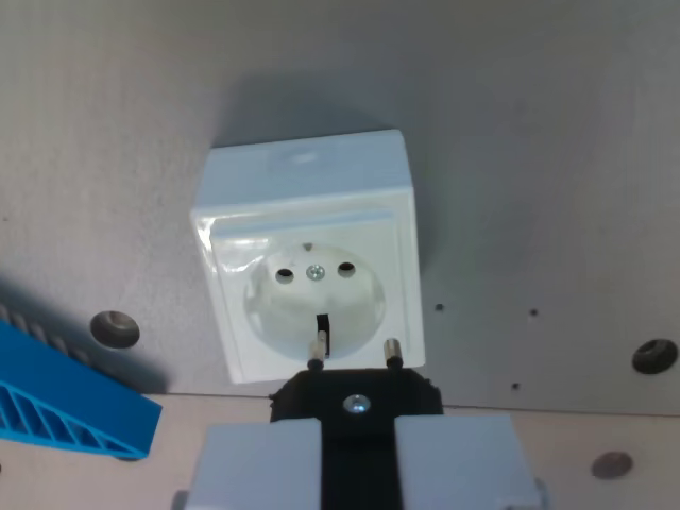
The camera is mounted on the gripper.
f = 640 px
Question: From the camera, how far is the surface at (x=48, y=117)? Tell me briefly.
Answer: The camera is separated from the surface at (x=48, y=117) by 0.208 metres.

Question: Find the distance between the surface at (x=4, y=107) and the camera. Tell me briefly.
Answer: The surface at (x=4, y=107) is at a depth of 0.206 metres.

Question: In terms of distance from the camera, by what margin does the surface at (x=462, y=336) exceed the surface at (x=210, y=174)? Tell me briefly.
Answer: The surface at (x=462, y=336) sits deeper in the scene than the surface at (x=210, y=174), by 0.055 metres.

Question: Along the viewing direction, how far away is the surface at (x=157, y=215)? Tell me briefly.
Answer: The surface at (x=157, y=215) sits 0.224 metres from the camera.

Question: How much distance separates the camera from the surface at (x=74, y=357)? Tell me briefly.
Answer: In camera coordinates, the surface at (x=74, y=357) has a depth of 0.254 metres.

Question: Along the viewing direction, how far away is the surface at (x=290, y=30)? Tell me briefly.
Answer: The camera sees the surface at (x=290, y=30) at a depth of 0.194 metres.

